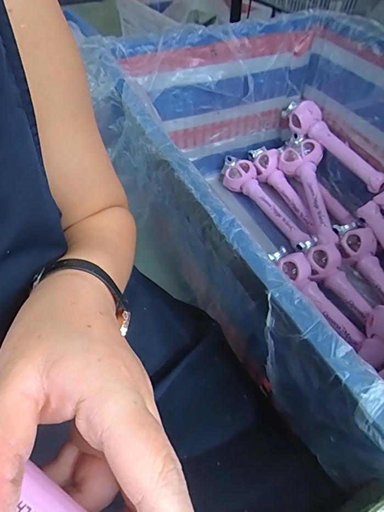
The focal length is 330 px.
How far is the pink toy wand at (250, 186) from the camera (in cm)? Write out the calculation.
Edges: (224, 162), (309, 237)
Physical size ≈ 31.6 cm
Size in pixels = √((309 − 224)² + (237 − 162)²) = 113 px
Distance = focal length × physical size / size in pixels = 330 × 31.6 / 113 = 92.3 cm
